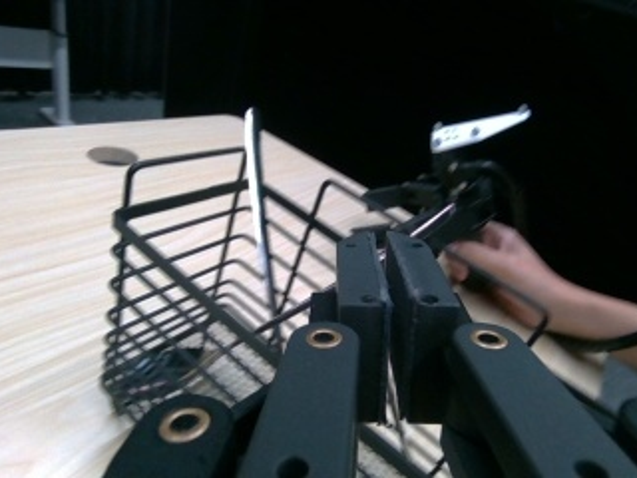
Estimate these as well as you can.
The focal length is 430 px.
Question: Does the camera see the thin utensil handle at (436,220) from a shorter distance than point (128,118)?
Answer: Yes

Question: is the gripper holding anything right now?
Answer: Yes, it has a thin, shiny metallic object pinched between its jaws.

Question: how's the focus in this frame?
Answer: soft and slightly blurry

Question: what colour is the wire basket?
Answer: The wire basket is black.

